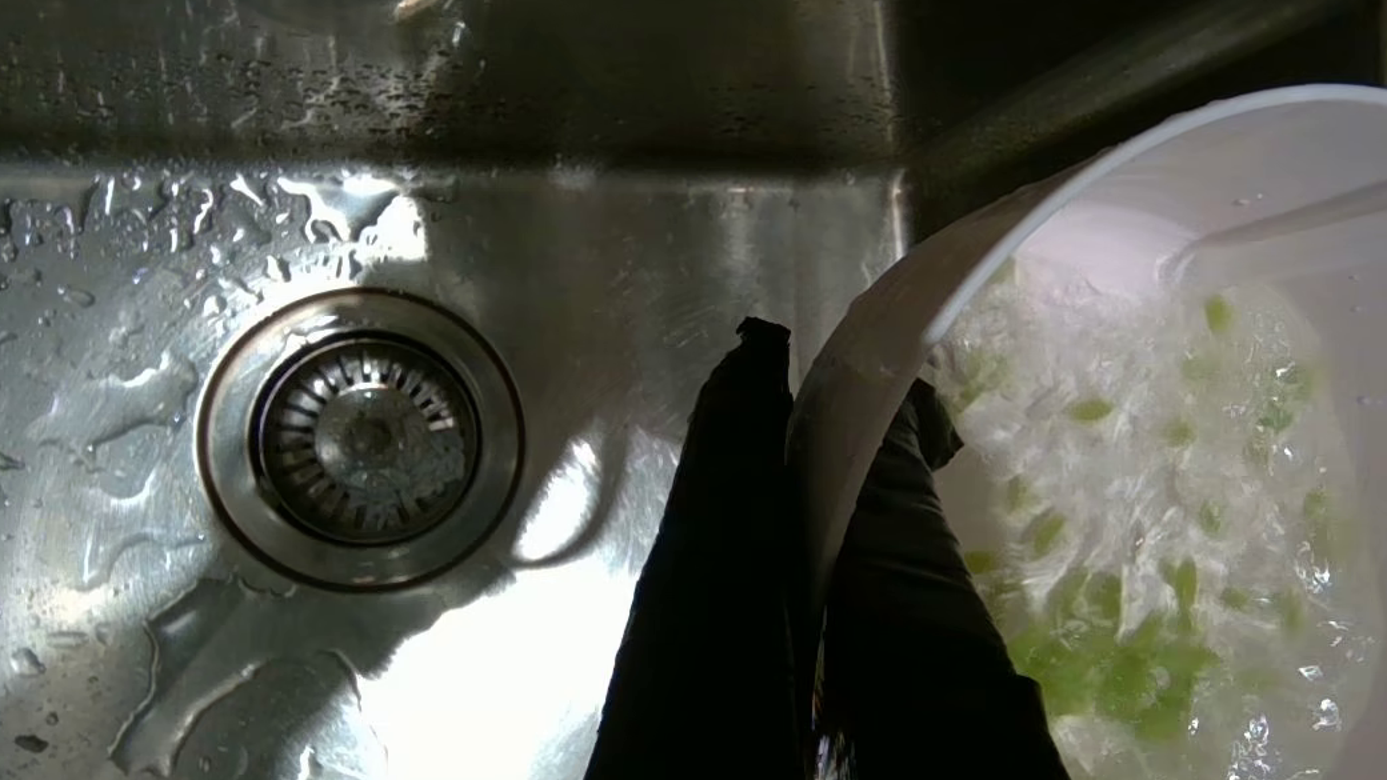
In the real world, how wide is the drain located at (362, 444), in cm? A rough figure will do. I'd estimate 11cm.
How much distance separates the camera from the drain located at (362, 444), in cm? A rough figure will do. Somewhere near 33cm.
